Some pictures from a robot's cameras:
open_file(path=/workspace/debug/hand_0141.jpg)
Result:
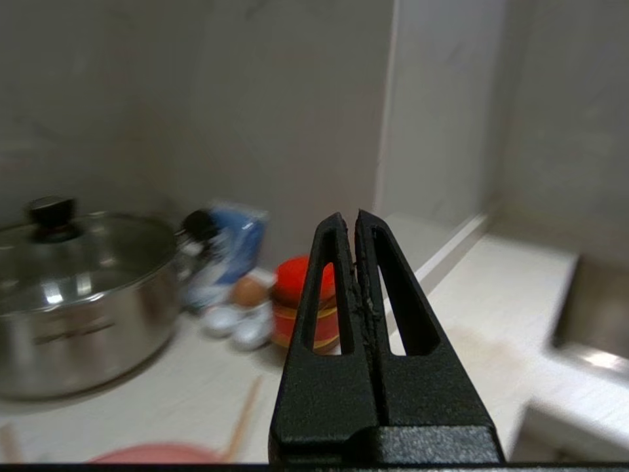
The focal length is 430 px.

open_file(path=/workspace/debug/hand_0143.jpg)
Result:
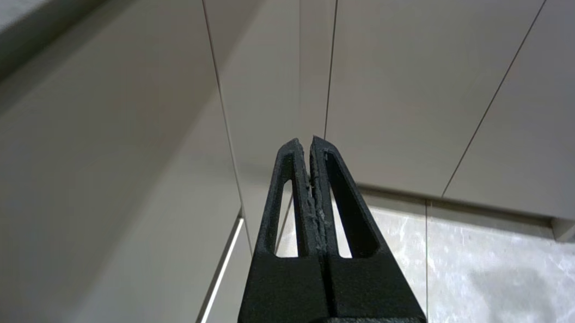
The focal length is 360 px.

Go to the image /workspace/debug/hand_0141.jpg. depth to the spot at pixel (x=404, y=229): 51.8 centimeters.
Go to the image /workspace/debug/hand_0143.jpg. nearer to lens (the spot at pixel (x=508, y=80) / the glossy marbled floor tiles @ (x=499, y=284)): The spot at pixel (x=508, y=80).
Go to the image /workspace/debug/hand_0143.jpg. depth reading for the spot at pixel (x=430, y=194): 96.1 centimeters.
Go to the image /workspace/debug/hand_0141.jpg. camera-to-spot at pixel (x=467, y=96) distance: 57.1 centimeters.
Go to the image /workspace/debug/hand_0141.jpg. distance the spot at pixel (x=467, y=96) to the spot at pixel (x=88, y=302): 51.5 centimeters.
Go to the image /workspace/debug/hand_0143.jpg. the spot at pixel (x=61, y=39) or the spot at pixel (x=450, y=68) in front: The spot at pixel (x=61, y=39).
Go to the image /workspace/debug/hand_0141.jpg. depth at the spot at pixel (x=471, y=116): 60.8 centimeters.
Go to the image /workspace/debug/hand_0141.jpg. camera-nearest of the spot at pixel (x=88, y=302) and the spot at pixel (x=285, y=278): The spot at pixel (x=88, y=302).
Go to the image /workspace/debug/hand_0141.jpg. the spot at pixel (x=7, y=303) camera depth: 43.9 centimeters.
